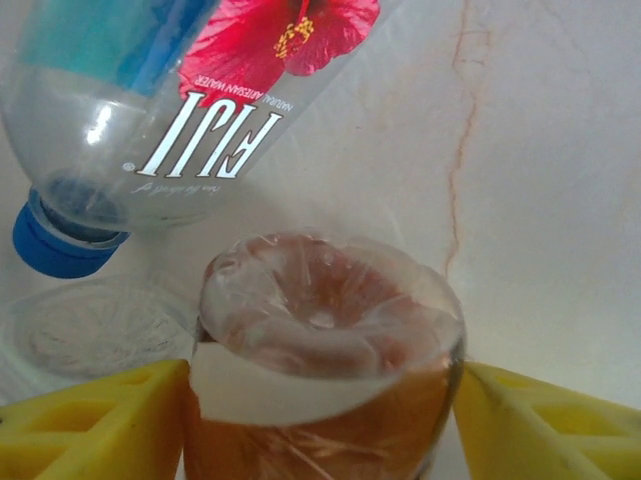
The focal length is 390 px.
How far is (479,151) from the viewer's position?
97 millimetres

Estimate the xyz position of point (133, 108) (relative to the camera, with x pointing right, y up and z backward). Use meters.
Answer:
(-0.038, 0.027, -0.081)

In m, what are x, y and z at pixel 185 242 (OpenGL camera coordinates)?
(-0.049, -0.001, -0.146)

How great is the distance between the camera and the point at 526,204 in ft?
0.310

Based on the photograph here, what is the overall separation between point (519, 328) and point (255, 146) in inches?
3.29

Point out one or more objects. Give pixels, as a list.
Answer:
- clear blue-capped bottle (170, 90)

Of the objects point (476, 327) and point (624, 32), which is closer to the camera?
point (624, 32)

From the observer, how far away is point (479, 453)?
0.260ft

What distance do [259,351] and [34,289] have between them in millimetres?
185

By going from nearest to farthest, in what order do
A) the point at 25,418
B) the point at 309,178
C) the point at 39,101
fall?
the point at 25,418, the point at 39,101, the point at 309,178

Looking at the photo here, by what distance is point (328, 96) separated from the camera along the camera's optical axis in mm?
113

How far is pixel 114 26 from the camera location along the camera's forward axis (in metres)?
0.077

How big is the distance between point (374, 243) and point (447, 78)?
1.83 inches

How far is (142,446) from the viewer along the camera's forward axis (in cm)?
6.8

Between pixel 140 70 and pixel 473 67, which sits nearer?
pixel 140 70

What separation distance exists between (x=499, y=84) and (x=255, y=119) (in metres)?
0.059

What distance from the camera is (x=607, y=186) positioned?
0.284ft

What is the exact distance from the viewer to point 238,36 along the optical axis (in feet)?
0.234
